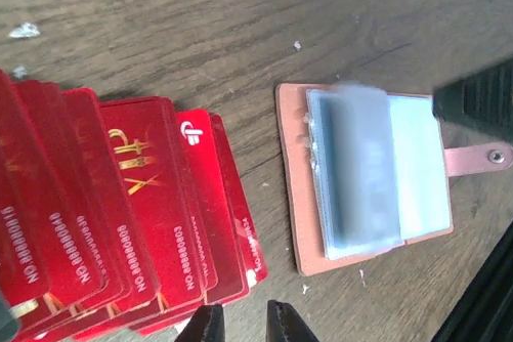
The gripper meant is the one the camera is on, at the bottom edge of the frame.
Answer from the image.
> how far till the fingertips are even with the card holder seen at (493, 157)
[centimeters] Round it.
21 centimetres.
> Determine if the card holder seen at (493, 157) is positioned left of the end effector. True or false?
False.
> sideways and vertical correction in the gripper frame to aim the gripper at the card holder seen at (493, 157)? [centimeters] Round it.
19 centimetres right and 4 centimetres down.
